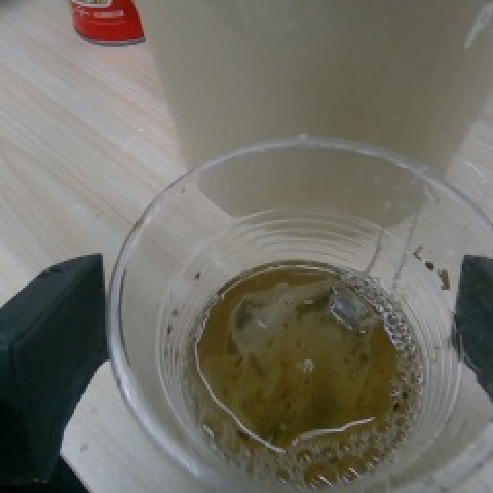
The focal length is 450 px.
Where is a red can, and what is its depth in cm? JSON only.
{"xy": [105, 25], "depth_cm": 26.7}
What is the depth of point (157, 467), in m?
0.147
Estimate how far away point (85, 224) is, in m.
0.202
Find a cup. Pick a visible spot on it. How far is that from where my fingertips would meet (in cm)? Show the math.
Where the fingertips would meet: pixel (275, 272), depth ≈ 11.2 cm
Cup: pixel (374, 72), depth ≈ 12.1 cm
Forward = object depth − fingertip depth = 12.1 − 11.2 = 0.9 cm
Right of the fingertips ≈ 2.8 cm
Down from the fingertips ≈ -5.4 cm
Total distance = √(forward² + right² + down²) = √(0.9² + 2.8² + (-5.4)²) = 6.1 cm
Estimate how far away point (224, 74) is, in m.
0.144
